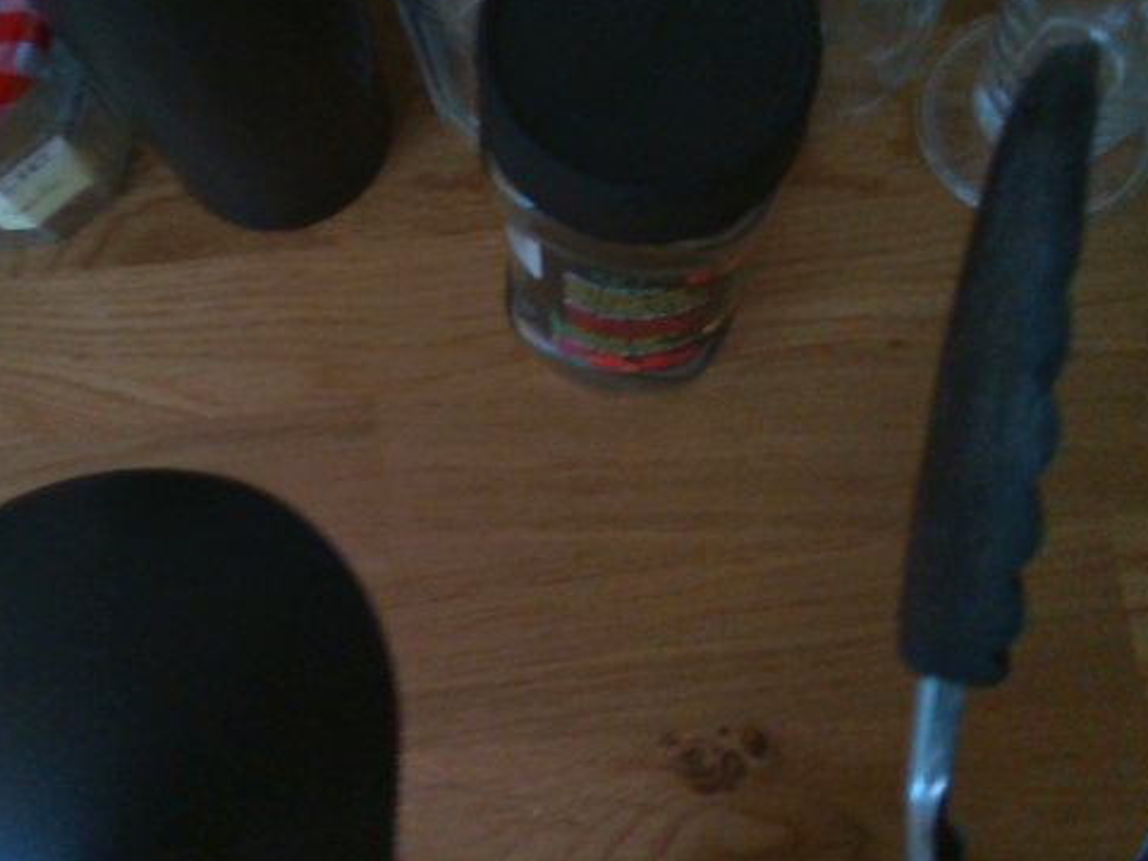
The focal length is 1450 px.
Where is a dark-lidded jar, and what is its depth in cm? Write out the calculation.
Position in the image: (646, 25)
Opposite edges: (481, 137), (802, 137)
Span in pixels = 802 − 481 = 321 px
Real span ≈ 6.1 cm
Distance from the camera = focal length × real span / span in pixels = 1450 × 6.1 / 321 = 27.6 cm
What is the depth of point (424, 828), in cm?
40.0
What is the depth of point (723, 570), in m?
0.41
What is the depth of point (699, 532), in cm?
41.5
